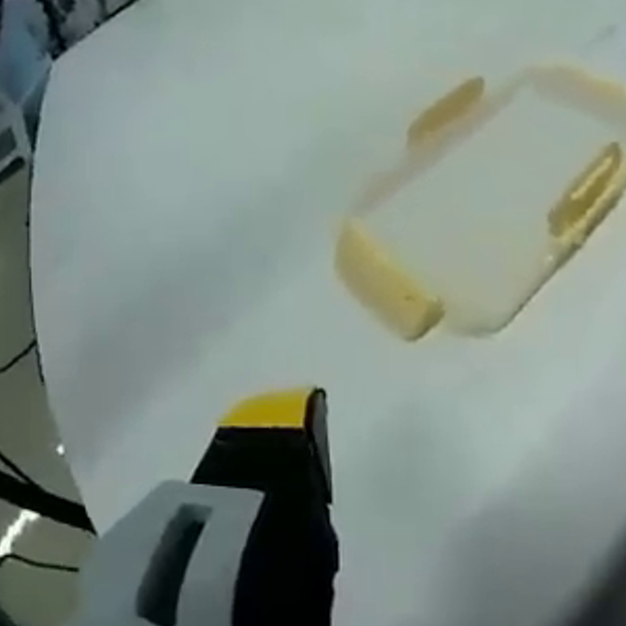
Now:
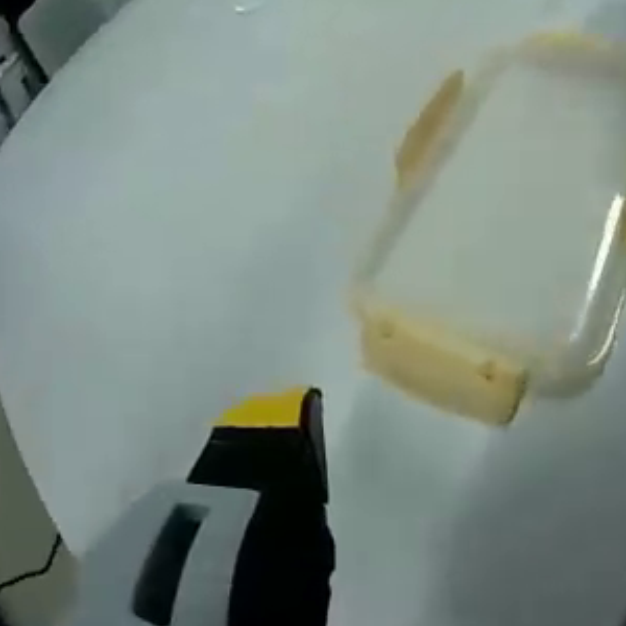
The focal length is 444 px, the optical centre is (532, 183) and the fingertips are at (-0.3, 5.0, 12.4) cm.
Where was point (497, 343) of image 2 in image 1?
[433, 281]
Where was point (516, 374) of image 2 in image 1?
[430, 302]
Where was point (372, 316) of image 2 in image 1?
[350, 233]
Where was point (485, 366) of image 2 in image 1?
[410, 289]
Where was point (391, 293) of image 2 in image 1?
[372, 225]
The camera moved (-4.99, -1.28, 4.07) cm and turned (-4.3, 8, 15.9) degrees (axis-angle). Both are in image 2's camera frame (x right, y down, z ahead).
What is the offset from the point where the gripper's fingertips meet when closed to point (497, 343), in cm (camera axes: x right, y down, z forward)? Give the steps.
Same point in image 1: (433, 281)
Lens distortion: small
Without the rotation = (433, 281) rotated by (4.3, -8, -15.9) degrees = (396, 282)
Shift in x = 396 - 497 = -101 px
Pixels from centre = 396 - 532 = -136 px
Depth = (focal length · move right - pixels from centre · move ahead) / shift = (444 · (-4.99) - (-136) · 4.07) / (-101) = (-2215.56 - (-553.52)) / (-101) = -1662.04 / (-101) = 16.5 cm
Right of the camera ≈ -1.4 cm
Down from the camera ≈ 6.2 cm
Offset = (right, down, depth) - fingertips = (-1.4, 6.2, 16.5) - (-0.3, 5.0, 12.4) = (-1.1, 1.2, 4.1) cm
Is that point where the fingertips would close? no
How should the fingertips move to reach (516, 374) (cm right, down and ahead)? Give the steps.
Same point in image 1: (430, 302)
Lens distortion: large, but it has little effect on this depth
Without the rotation = (430, 302) rotated by (4.3, -8, -15.9) degrees = (399, 303)
Shift in x = 399 - 516 = -117 px
Pixels from centre = 399 - 532 = -133 px
Depth = (focal length · move right - pixels from centre · move ahead) / shift = (444 · (-4.99) - (-133) · 4.07) / (-117) = (-2215.56 - (-541.31)) / (-117) = -1674.25 / (-117) = 14.3 cm
Right of the camera ≈ -0.6 cm
Down from the camera ≈ 6.6 cm
Offset = (right, down, depth) - fingertips = (-0.6, 6.6, 14.3) - (-0.3, 5.0, 12.4) = (-0.3, 1.6, 1.9) cm
Is that point where the fingertips would close? no
